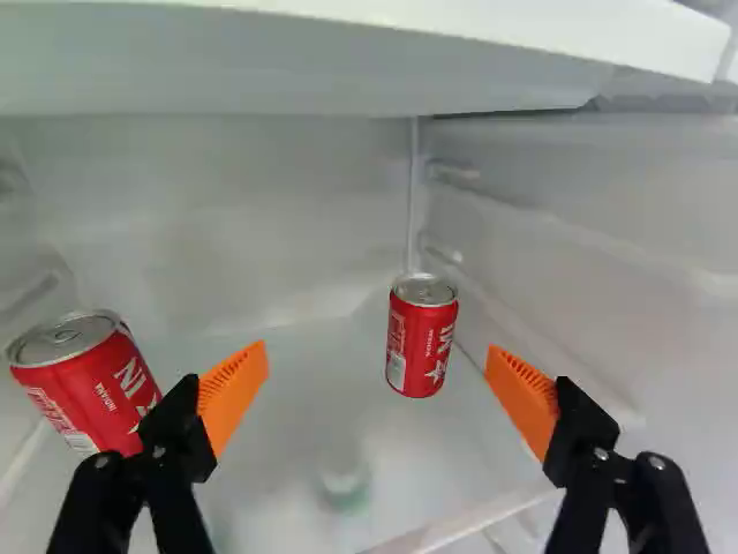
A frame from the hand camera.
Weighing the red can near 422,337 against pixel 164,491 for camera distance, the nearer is pixel 164,491.
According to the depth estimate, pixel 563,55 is 6.2 cm from the camera.
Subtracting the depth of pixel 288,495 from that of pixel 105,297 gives 8.3 cm.
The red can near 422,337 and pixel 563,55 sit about 18.2 cm from each other.
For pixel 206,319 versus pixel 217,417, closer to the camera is pixel 217,417.
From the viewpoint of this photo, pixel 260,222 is 30.8 cm away.
